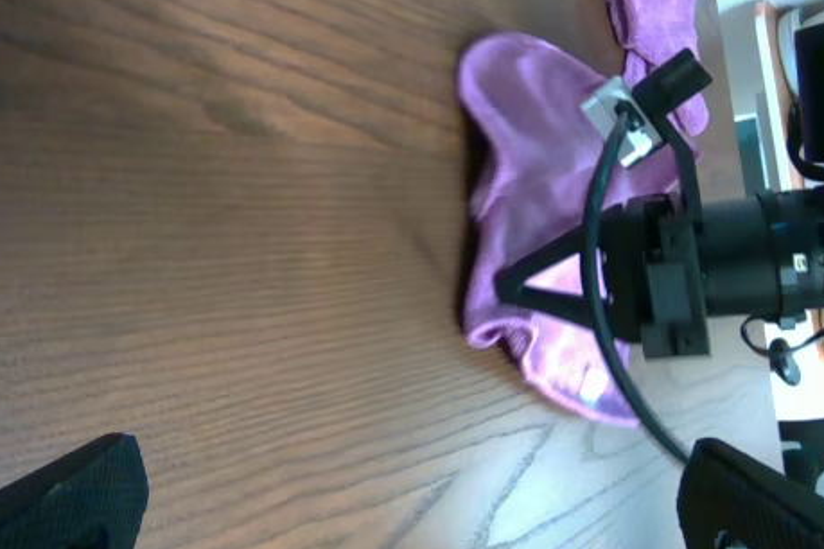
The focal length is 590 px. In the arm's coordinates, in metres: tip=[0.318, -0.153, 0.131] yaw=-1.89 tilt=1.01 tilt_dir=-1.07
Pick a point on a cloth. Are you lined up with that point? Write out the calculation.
Cloth: at (528, 85)
Going straight down, the gripper lands at: (85, 422)
Gap right in the image ~ 0.245 m
Gap up in the image ~ 0.212 m
Image right, in the arm's axes = (cos(yaw), sin(yaw)) = (cos(-1.89), sin(-1.89)) = (-0.314, -0.949)
Image up, in the arm's axes = (-sin(yaw), cos(yaw)) = (0.949, -0.314)
Move = gap right * image right + gap up * image up = 0.245 * (-0.314, -0.949) + 0.212 * (0.949, -0.314) = (0.124, -0.299) m
New position = tip + move = (0.318, -0.153) + (0.124, -0.299) = (0.442, -0.452) m
Distance to move = sqrt(0.124**2 + (-0.299)**2) = 0.324 m
Lined up (within 0.02 m)? 0.324 >= 0.02, so no
